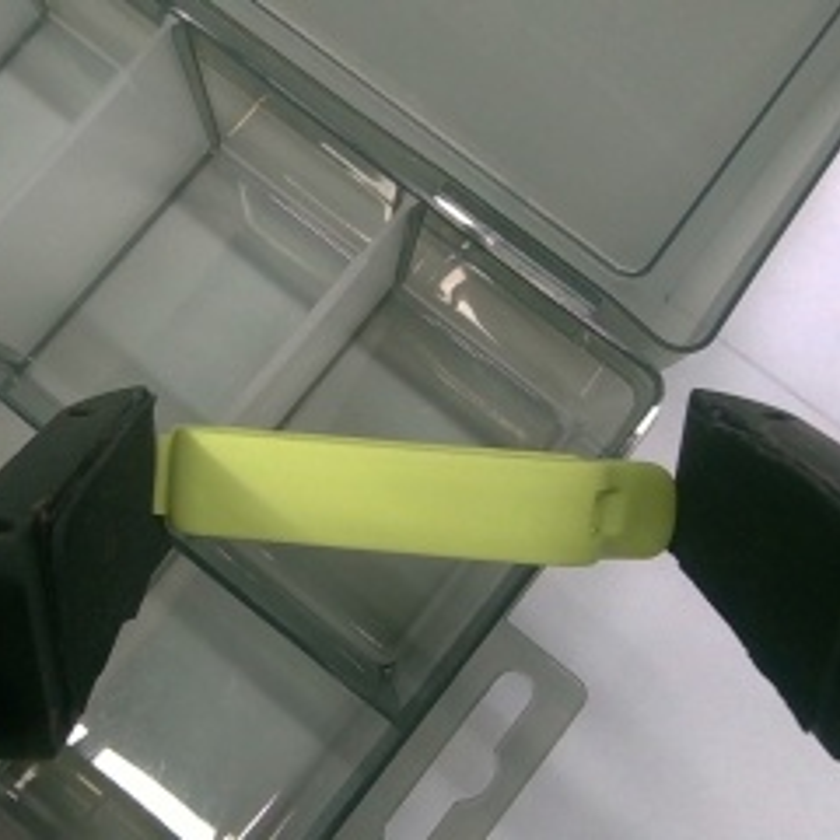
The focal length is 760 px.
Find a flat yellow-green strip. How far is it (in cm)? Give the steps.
Location: (404, 495)
Edge pixels: (410, 556), (418, 447)
Size in pixels = √((418 - 410)² + (556 - 447)²) = 109 px
Real size ≈ 1.3 cm
Depth = focal length · real size / size in pixels = 760 · 1.3 / 109 = 9.1 cm
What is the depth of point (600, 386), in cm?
15.5
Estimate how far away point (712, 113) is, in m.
0.17
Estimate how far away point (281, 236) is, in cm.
15.8
